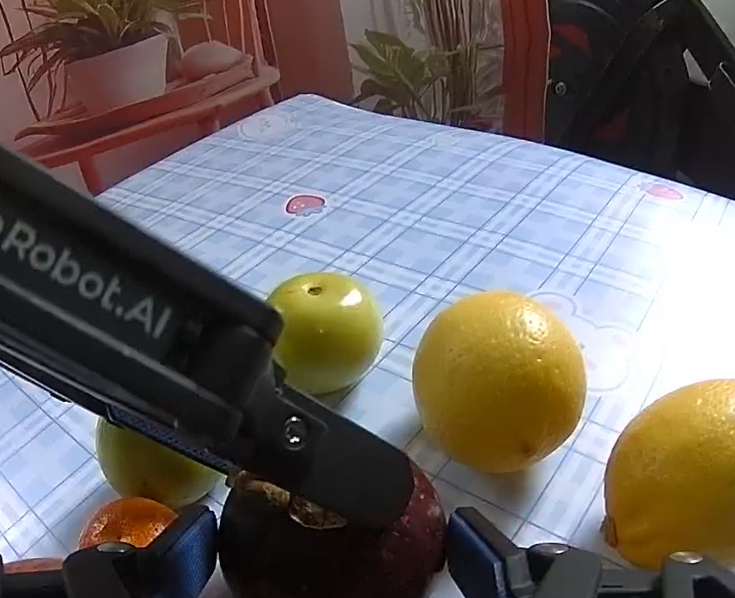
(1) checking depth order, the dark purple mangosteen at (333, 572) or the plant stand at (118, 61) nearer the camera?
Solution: The dark purple mangosteen
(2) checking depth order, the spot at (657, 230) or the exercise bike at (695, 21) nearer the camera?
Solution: The spot at (657, 230)
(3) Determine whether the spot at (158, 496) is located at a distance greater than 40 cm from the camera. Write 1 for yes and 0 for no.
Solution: 0
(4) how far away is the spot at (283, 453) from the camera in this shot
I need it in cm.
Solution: 10.8 cm
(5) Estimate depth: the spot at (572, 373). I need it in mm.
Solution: 180 mm
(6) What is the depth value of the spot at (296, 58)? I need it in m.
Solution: 0.868 m
